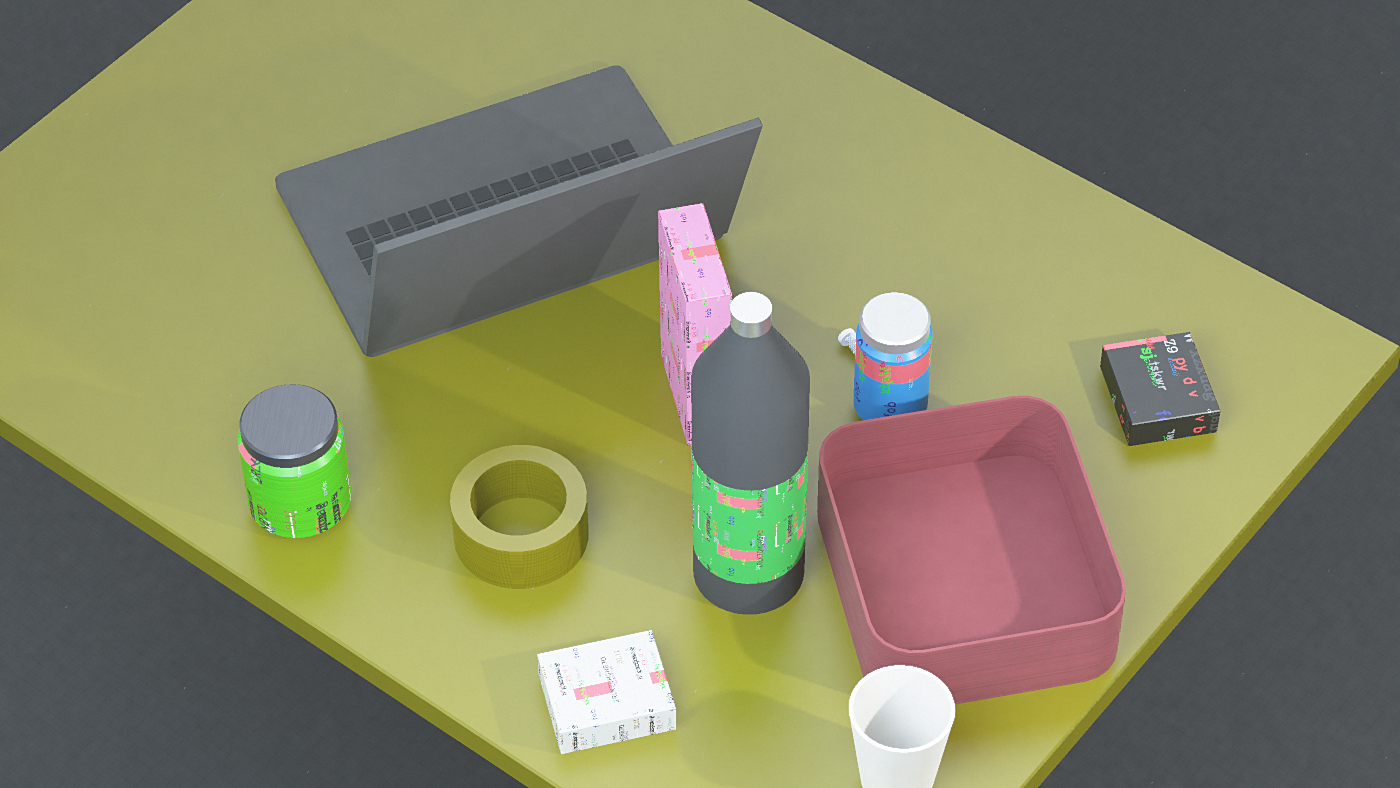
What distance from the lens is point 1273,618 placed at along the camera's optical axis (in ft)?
11.339

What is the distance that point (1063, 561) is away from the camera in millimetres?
2741

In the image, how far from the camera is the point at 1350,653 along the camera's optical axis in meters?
3.428

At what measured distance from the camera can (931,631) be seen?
2698 millimetres

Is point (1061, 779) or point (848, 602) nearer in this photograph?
point (848, 602)

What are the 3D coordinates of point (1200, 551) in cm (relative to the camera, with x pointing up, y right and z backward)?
(-12.5, 39.6, -275.1)

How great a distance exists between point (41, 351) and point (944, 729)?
2.785 feet

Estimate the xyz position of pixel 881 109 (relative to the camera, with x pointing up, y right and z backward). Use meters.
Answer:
(0.252, 0.160, -3.071)

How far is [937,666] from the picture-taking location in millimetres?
2613

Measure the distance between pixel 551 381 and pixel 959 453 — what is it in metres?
0.344

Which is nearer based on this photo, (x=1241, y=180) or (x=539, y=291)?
(x=539, y=291)

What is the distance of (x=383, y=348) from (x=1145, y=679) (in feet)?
3.062

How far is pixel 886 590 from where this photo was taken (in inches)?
107.24

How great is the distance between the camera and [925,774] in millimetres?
2559

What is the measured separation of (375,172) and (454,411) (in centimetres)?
27.2

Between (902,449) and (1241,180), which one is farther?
(1241,180)

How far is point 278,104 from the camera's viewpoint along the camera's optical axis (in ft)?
10.102
